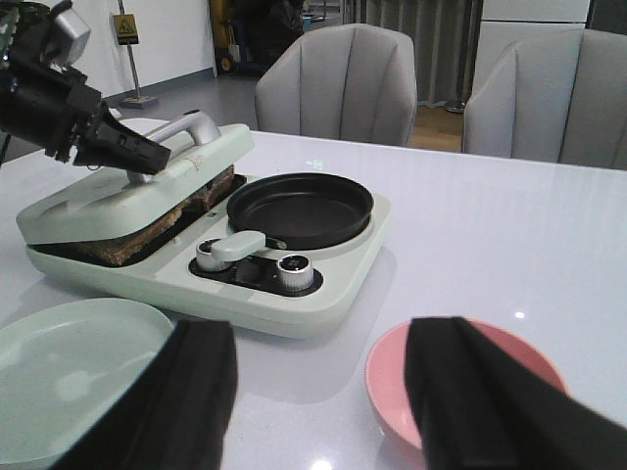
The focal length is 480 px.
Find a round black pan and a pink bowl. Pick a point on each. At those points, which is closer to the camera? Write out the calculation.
Round black pan: at (312, 211), depth ≈ 57.0 cm
Pink bowl: at (386, 357), depth ≈ 36.2 cm
Comparison: 36.2 < 57.0
Closer to the camera: pink bowl
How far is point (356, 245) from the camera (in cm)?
48.4
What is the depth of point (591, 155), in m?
1.17
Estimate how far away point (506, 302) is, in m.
0.50
